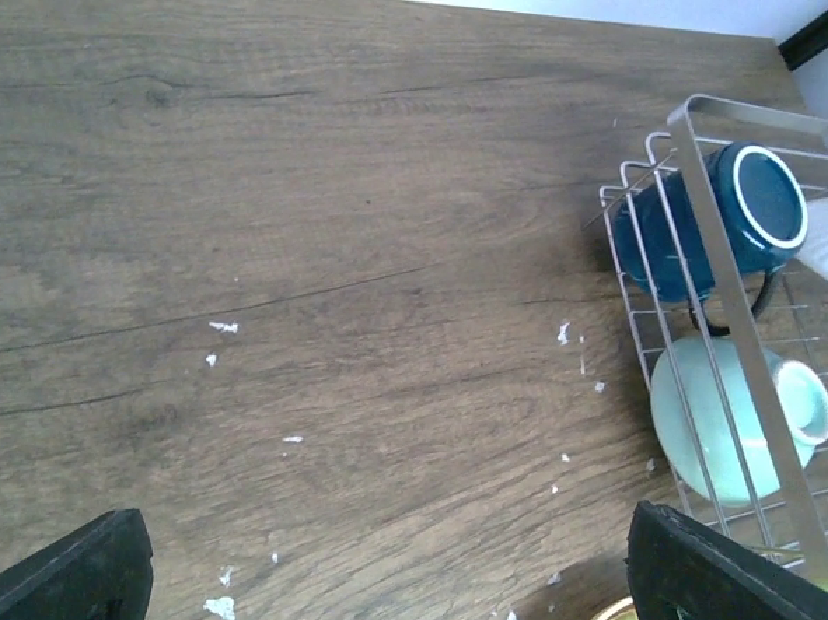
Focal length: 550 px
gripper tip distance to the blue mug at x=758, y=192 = 14.2 inches
